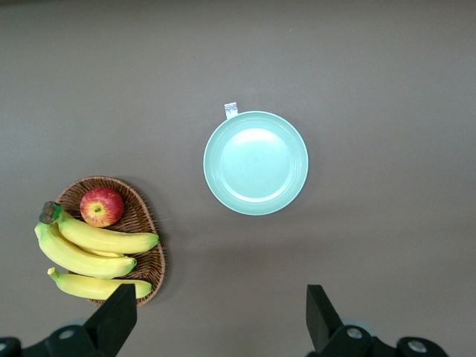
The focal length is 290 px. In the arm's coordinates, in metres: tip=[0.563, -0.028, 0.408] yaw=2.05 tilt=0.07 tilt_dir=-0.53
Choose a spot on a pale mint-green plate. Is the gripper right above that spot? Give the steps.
Pale mint-green plate: at (255, 158)
Going straight down, the gripper lands at: (248, 187)
Offset right in the image ≈ 0.016 m
Offset up in the image ≈ 0.056 m
Image right, in the arm's axes = (cos(yaw), sin(yaw)) = (cos(2.05), sin(2.05)) = (-0.461, 0.887)
Image up, in the arm's axes = (-sin(yaw), cos(yaw)) = (-0.887, -0.461)
Move = offset right * image right + offset up * image up = 0.016 * (-0.461, 0.887) + 0.056 * (-0.887, -0.461) = (-0.057, -0.012) m
Target = tip + move = (0.563, -0.028) + (-0.057, -0.012) = (0.506, -0.040) m
Length of the move = sqrt((-0.057)^2 + (-0.012)^2) = 0.058 m
Lined up (within 0.02 m)? 0.058 >= 0.02, so no
